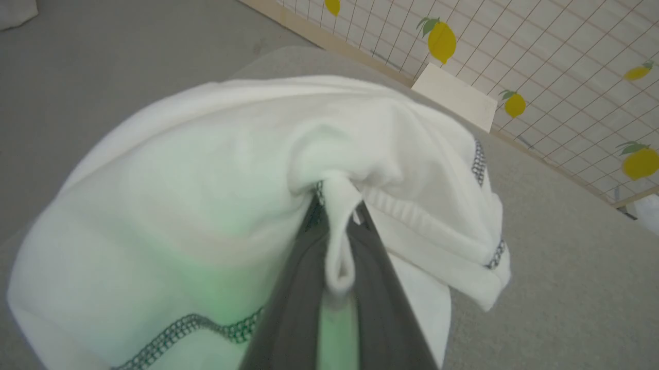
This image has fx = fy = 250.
[INFO] the spot at (75, 69) range from camera: 67.7 centimetres
[INFO] the spot at (461, 348)–the spot at (507, 34) distance: 69.4 centimetres
[INFO] depth of the spot at (280, 71): 27.8 centimetres
[INFO] depth to the spot at (461, 348): 14.9 centimetres
